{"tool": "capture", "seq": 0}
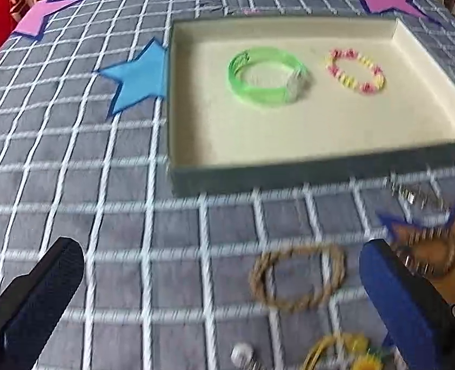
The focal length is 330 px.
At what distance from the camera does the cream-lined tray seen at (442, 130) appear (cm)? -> 28.3 centimeters
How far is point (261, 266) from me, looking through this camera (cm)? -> 21.2 centimeters
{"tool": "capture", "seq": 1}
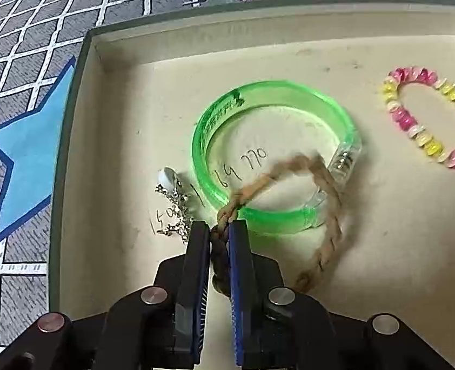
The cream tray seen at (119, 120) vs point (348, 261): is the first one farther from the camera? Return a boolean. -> true
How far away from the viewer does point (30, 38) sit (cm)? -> 22.8 centimeters
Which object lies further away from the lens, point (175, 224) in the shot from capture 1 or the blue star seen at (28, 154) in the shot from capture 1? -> the blue star seen at (28, 154) in the shot from capture 1
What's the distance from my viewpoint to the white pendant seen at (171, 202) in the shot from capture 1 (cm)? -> 14.6 centimeters
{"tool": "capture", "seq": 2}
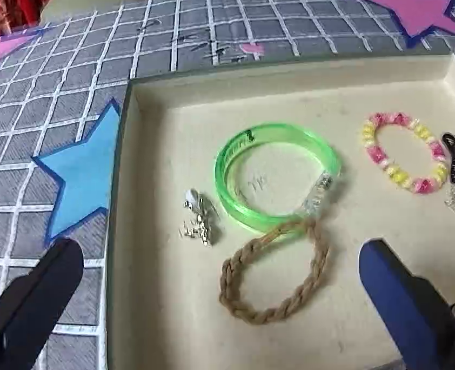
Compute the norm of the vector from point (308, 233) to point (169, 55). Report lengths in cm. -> 21.8 centimeters
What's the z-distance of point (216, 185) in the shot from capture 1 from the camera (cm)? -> 14.3 centimeters
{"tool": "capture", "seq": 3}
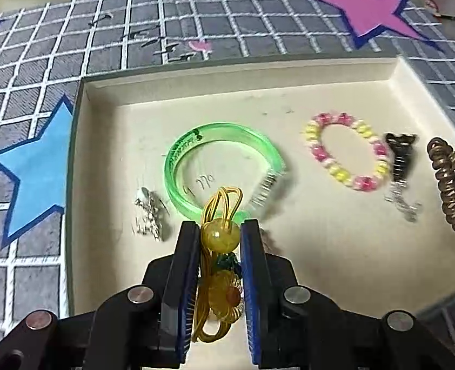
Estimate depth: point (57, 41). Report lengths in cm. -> 30.4 centimeters
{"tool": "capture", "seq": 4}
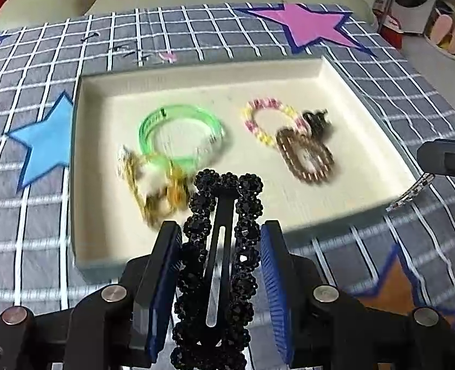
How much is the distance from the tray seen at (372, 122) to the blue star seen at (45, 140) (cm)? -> 33.6 centimeters
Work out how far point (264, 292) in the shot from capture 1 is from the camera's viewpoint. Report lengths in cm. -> 8.2 centimeters
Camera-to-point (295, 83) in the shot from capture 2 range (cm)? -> 25.1 centimeters
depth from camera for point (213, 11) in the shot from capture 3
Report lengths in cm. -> 34.7 centimeters
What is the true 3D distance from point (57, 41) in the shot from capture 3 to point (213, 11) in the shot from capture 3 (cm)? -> 18.2 centimeters
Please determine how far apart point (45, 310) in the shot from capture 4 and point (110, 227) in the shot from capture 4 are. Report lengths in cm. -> 8.4 centimeters
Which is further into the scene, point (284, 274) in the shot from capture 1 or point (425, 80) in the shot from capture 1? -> point (425, 80) in the shot from capture 1
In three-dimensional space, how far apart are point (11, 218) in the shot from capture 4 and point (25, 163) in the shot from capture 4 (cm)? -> 6.1 centimeters
